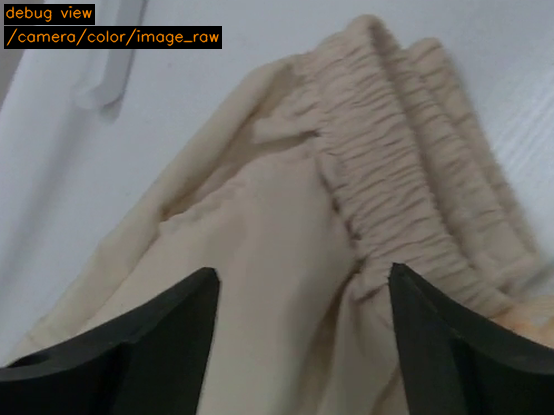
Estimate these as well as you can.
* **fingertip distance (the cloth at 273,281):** 5 cm
